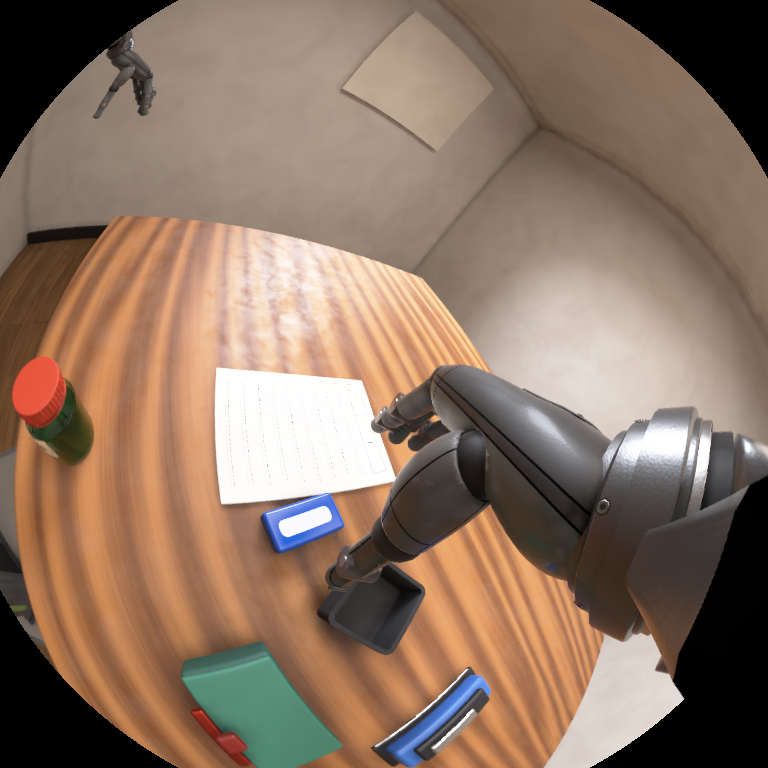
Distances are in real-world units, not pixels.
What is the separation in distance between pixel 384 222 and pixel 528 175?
62.01 inches

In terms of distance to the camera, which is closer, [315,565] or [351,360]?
[315,565]

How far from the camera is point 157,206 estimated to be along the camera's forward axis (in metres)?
1.05

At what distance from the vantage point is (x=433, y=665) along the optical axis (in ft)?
0.65

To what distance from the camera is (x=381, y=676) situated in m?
0.17

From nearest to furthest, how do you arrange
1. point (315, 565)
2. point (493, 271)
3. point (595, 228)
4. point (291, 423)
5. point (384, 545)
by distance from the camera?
point (384, 545) → point (315, 565) → point (291, 423) → point (595, 228) → point (493, 271)

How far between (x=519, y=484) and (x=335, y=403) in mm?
345

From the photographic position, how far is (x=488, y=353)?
231.1 cm

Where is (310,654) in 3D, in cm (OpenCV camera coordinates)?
(-7.6, 27.8, 15.9)

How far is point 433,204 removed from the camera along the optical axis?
85.48 inches

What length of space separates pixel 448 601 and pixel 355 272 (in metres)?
0.79

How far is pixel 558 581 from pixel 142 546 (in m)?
0.78

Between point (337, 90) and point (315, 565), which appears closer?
point (315, 565)

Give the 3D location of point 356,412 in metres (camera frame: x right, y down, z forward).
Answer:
(-0.042, 0.044, 0.401)

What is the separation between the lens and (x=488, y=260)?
7.271 feet

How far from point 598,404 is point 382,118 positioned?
9.049ft

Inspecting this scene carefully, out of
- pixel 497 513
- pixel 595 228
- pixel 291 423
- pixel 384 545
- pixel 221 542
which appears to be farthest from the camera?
pixel 595 228

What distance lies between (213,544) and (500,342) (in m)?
2.43

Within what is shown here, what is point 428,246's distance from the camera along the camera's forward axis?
2668mm

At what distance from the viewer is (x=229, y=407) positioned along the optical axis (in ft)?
0.93

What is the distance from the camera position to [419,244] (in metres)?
2.60

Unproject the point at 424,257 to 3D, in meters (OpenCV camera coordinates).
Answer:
(0.470, -1.468, 2.783)
